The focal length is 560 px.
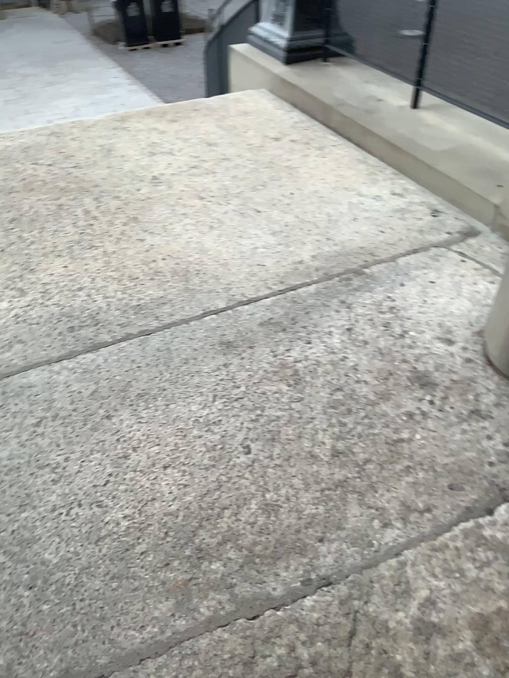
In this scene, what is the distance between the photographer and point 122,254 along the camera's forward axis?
256cm

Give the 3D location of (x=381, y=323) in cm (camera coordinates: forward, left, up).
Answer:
(215, -49, 3)

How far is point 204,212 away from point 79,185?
791 mm

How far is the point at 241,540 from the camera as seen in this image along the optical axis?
1.47 m

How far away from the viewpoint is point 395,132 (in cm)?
323

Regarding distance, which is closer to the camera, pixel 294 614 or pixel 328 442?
pixel 294 614

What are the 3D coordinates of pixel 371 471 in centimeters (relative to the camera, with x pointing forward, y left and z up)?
(164, -34, -41)

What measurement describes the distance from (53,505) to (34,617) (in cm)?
30

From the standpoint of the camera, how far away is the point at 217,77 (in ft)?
15.2

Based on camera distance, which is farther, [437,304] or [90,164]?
[90,164]

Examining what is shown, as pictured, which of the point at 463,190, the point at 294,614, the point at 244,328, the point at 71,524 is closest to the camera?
the point at 294,614

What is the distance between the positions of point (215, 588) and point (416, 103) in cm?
311

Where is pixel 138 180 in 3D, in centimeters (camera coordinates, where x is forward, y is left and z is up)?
(316, 65, 86)

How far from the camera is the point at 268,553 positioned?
4.72 feet

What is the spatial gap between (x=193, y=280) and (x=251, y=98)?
247 centimetres

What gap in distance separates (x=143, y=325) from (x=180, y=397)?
0.42 m

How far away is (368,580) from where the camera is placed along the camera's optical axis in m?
1.38

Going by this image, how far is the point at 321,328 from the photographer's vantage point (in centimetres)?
214

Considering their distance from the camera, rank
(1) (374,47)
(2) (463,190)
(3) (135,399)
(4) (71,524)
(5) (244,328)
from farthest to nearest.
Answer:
(1) (374,47)
(2) (463,190)
(5) (244,328)
(3) (135,399)
(4) (71,524)

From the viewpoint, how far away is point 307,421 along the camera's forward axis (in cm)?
179

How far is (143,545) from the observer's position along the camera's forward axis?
1.46m

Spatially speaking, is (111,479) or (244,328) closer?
(111,479)

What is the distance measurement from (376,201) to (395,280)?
2.30 feet
